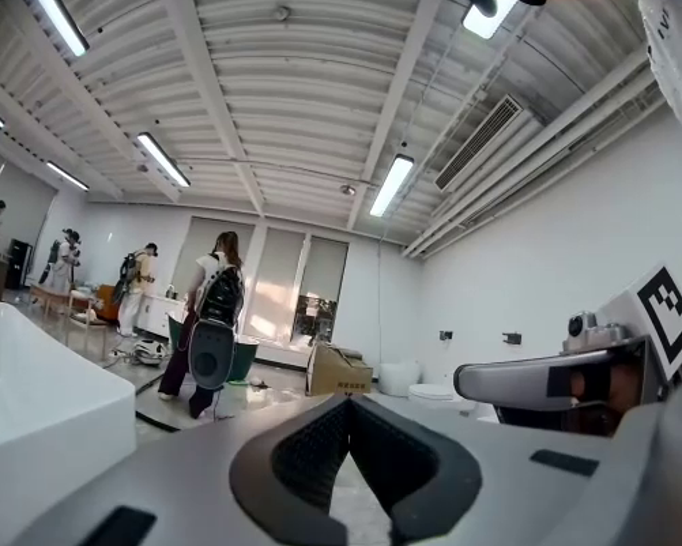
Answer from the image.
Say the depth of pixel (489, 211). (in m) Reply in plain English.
2.24 m, roughly.
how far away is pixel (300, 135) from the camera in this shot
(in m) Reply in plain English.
Estimated at 2.19 m.
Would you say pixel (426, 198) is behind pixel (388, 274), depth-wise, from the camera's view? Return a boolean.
False
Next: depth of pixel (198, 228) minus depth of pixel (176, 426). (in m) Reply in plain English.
By about 2.86 m.
